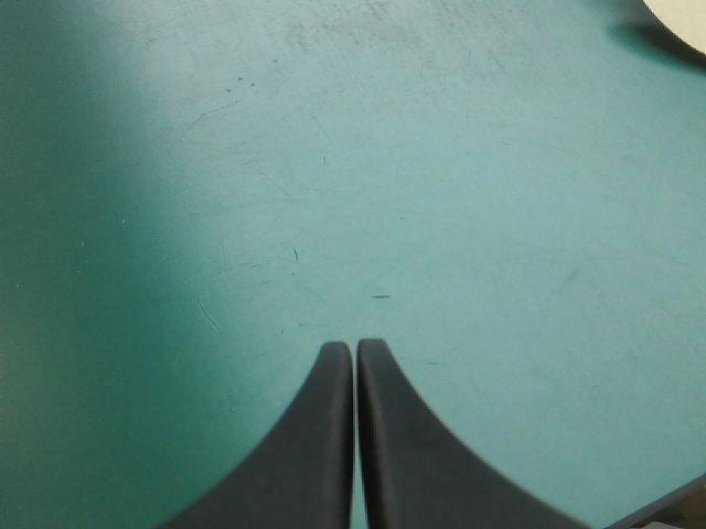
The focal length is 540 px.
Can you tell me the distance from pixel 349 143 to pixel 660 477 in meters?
0.232

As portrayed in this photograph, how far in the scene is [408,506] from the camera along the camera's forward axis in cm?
6.1

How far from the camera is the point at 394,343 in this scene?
0.862 feet

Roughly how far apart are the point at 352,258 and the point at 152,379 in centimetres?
11.3

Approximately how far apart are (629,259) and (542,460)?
12.3 centimetres

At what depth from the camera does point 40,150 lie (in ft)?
1.072

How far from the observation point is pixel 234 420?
24.0 cm

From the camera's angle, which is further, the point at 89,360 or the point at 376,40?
the point at 376,40

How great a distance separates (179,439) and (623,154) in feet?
0.976

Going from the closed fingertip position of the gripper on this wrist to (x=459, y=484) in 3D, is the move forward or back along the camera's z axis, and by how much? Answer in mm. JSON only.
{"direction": "back", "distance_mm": 54}

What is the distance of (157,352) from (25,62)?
243 mm

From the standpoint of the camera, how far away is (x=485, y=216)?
1.013 feet

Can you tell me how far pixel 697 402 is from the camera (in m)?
0.251

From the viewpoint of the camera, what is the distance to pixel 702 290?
28.5 cm

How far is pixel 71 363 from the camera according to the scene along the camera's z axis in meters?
0.253

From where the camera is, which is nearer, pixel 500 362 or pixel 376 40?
pixel 500 362

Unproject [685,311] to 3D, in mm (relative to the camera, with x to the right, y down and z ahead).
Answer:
(170, 37, 278)

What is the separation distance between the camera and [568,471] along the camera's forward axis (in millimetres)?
232

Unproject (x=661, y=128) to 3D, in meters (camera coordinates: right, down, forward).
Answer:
(0.200, -0.070, 0.354)

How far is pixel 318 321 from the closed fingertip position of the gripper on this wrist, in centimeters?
15.0

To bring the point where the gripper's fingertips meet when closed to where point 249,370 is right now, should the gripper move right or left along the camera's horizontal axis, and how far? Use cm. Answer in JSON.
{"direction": "left", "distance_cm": 4.7}

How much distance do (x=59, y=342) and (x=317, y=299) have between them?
0.402ft

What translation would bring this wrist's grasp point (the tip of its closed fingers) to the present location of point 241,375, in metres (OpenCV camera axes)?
(-0.051, 0.032, 0.132)

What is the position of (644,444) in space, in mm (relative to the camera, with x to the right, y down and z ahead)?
(128, 90, 239)
